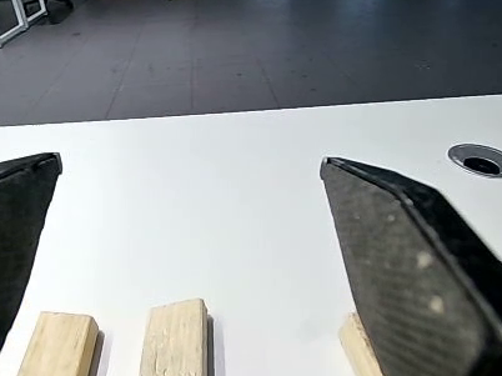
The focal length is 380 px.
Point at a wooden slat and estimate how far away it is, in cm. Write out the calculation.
Position in the image: (172, 372)
Edges: (141, 364), (206, 364)
Apparent size = 206 - 141 = 65 px
Actual size ~ 3.7 cm
Distance from the camera = focal length * actual size / apparent size = 380 * 3.7 / 65 = 21.6 cm
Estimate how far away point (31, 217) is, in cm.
8.2
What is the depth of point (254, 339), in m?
0.241
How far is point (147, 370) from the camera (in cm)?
21.1
